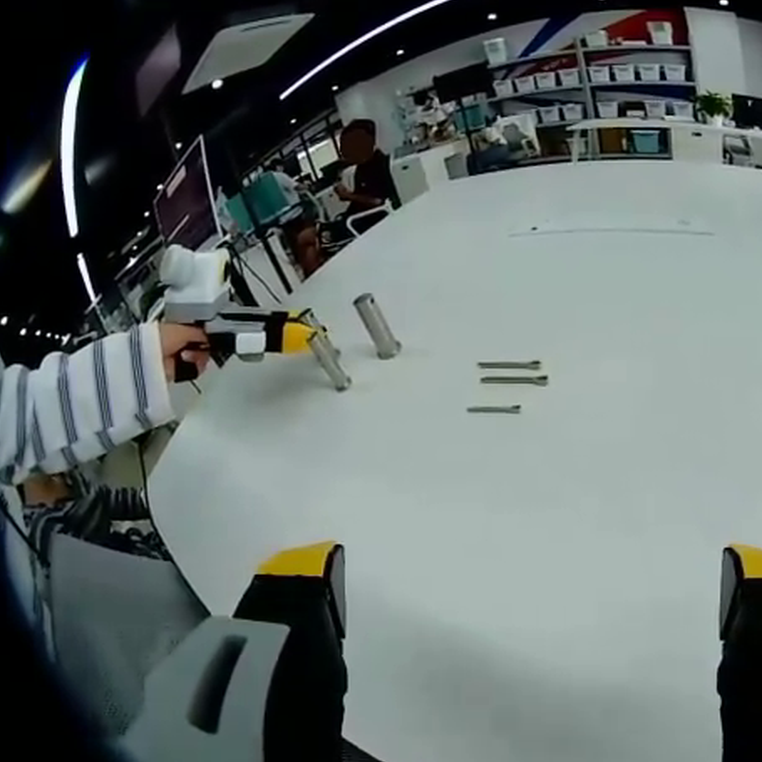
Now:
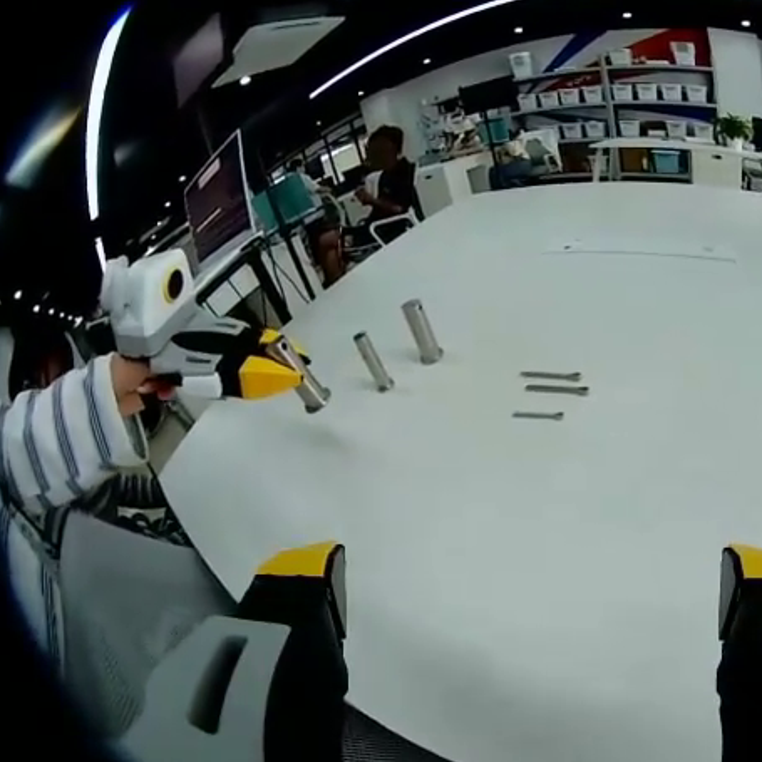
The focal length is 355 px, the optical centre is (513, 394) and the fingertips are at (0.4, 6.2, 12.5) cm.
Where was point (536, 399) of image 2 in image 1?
[492, 391]
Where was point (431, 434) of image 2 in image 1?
[384, 434]
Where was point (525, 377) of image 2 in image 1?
[482, 368]
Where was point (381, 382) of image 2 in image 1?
[337, 381]
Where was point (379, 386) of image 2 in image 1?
[336, 385]
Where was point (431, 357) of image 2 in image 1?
[388, 352]
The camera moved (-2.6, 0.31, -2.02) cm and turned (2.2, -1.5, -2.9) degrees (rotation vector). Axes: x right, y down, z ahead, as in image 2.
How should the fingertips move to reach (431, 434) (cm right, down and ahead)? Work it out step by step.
Match in image 1: (384, 434)
Lens distortion: too large to triangulate
Depth by eye ≈ 27.8 cm
Right of the camera ≈ -6.6 cm
Down from the camera ≈ 3.2 cm
From the fingertips = (right, down, depth) - fingertips = (-6.6, 3.2, 27.8) - (0.4, 6.2, 12.5) = (-7.0, -3.0, 15.3) cm
If I closed now, would that point be between the fingertips? no
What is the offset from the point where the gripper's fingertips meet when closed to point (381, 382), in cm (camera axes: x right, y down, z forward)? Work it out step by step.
Match in image 1: (337, 381)
Lens distortion: too large to triangulate
Depth by eye ≈ 32.8 cm
Right of the camera ≈ -12.9 cm
Down from the camera ≈ -1.2 cm
From the fingertips = (right, down, depth) - fingertips = (-12.9, -1.2, 32.8) - (0.4, 6.2, 12.5) = (-13.3, -7.4, 20.3) cm
If I closed now, would that point be between the fingertips? no
